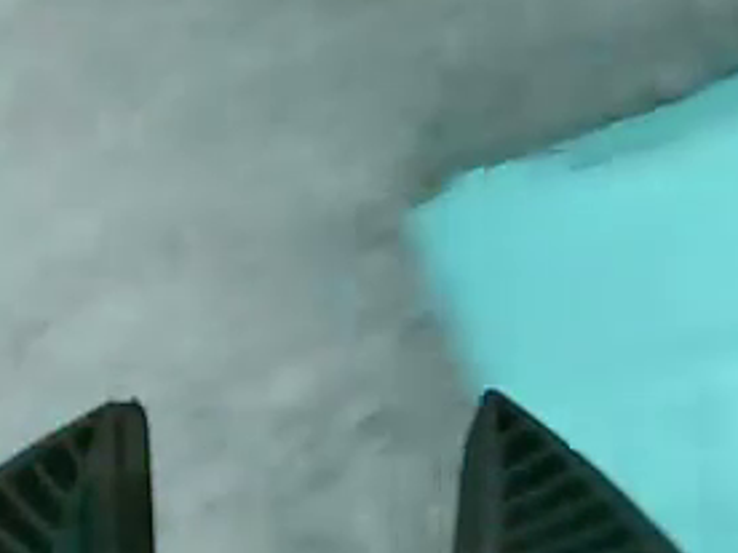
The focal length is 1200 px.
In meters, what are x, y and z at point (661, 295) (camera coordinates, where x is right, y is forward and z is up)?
(0.044, 0.189, -0.003)

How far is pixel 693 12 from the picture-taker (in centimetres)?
20.8

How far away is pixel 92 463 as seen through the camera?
0.119m

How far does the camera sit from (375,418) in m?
0.219

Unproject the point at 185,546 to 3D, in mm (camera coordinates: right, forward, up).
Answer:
(-34, 221, -50)

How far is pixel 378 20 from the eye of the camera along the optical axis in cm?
20.4

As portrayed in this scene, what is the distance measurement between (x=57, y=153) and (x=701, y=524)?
12.1 centimetres

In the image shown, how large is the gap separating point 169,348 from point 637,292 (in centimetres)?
8.0

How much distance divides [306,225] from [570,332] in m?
0.048

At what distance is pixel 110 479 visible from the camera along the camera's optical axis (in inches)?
4.70

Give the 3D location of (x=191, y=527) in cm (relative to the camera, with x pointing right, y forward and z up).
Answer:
(-3.3, 22.0, -4.6)

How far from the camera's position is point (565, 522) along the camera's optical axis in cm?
11.1

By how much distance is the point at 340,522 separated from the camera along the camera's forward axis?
222mm

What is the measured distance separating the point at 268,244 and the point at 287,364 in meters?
0.022

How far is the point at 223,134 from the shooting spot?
0.676ft

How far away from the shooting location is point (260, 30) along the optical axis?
20.3 centimetres

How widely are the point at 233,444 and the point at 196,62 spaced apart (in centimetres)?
6.9
